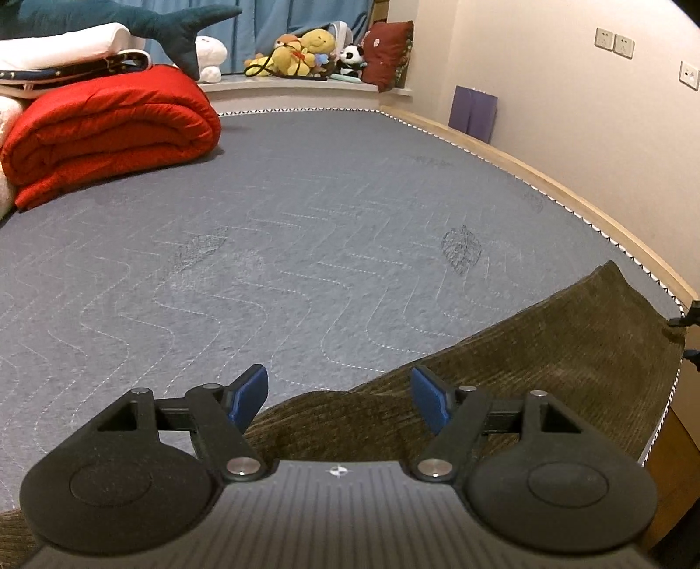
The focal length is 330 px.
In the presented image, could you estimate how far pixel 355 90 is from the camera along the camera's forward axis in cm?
133.4

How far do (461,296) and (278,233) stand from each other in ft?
0.966

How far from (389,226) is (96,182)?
733 mm

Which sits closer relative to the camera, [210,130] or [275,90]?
[210,130]

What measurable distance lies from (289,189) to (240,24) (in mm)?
1606

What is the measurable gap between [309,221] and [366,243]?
0.354ft

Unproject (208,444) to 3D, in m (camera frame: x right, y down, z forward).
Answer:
(-0.031, 0.035, 0.067)

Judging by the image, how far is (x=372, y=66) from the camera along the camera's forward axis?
1345mm

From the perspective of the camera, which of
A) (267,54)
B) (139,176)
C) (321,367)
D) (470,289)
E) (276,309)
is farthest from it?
(267,54)

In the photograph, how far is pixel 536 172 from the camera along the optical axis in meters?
0.848

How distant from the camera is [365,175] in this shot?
2.470ft

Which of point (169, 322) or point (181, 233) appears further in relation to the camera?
point (181, 233)

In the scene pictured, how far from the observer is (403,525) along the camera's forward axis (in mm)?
46

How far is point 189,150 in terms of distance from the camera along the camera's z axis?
0.669 m

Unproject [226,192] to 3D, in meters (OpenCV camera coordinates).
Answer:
(-0.232, -0.206, 0.614)

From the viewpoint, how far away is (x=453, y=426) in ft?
0.255

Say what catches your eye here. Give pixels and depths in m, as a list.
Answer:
- grey quilted mattress [332,227]: 0.544 m
- folded red quilt [109,131]: 0.517 m

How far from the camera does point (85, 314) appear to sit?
0.332 m
